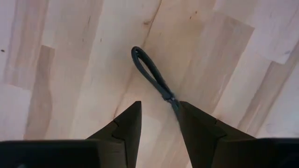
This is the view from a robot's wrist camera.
nearer the camera? pixel column 244, row 15 or pixel column 52, row 113
(A) pixel column 244, row 15
(B) pixel column 52, row 113
Answer:
A
Tell me the distance from the viewpoint to pixel column 50, row 23.
(A) 0.22 m
(B) 0.13 m
Answer:
B
Find the distance between pixel column 40, row 30 and the camera.
(A) 0.14 m
(B) 0.07 m
Answer:
A
